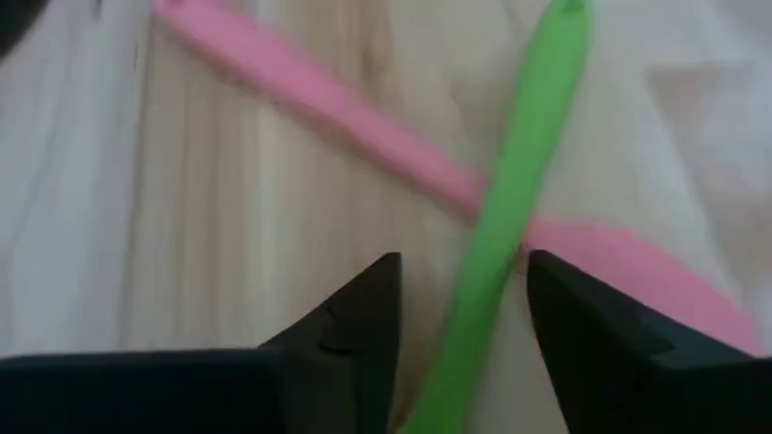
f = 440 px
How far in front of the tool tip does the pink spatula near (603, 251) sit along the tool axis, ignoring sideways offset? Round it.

0.01 metres.

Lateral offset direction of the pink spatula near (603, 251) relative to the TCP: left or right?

Right.

